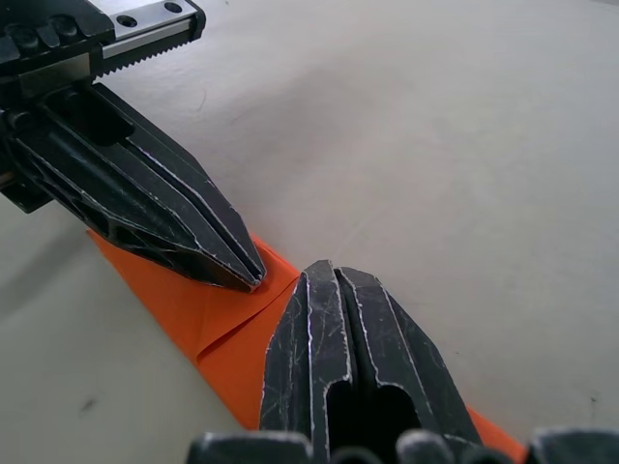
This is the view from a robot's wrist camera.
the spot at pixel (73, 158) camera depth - 10.1 cm
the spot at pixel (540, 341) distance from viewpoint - 10.6 cm
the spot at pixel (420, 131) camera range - 16.7 cm
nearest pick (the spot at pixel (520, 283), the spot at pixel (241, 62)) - the spot at pixel (520, 283)
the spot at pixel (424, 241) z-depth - 12.9 cm
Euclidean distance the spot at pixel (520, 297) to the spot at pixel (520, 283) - 0.5 cm
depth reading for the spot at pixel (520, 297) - 11.5 cm
